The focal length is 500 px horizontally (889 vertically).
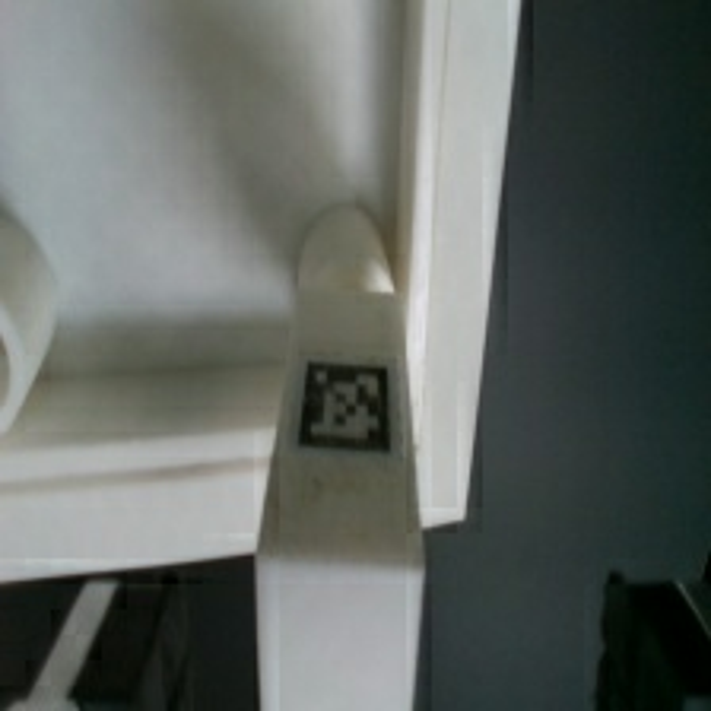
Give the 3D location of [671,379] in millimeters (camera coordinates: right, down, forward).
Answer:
(135, 7, 218)

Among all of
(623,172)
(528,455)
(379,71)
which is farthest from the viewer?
(528,455)

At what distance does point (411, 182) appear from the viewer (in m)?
0.15

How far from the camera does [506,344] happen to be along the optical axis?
203mm

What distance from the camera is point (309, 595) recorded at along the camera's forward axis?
9.0 cm

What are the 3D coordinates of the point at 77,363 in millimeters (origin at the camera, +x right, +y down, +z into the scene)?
(-99, 3, 175)

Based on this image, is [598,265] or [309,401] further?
[598,265]

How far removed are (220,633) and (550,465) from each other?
0.15 m

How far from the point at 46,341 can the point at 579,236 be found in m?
0.19

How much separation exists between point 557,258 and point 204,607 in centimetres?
16.7

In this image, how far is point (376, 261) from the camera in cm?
15.8

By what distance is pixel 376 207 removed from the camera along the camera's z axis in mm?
176

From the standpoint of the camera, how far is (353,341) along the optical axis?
129 mm

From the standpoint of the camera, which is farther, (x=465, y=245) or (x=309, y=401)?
(x=465, y=245)

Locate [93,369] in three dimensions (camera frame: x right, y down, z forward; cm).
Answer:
(-9.4, 0.4, 17.7)

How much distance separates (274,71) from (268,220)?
2.8cm

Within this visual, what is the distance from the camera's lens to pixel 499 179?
153 mm

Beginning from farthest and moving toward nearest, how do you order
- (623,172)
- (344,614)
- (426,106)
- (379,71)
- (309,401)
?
(623,172) > (379,71) > (426,106) > (309,401) > (344,614)

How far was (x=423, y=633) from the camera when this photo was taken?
0.24m

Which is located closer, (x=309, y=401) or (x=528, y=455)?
(x=309, y=401)

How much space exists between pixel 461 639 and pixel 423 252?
134mm

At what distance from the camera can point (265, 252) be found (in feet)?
0.57

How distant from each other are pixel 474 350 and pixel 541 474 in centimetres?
7.6
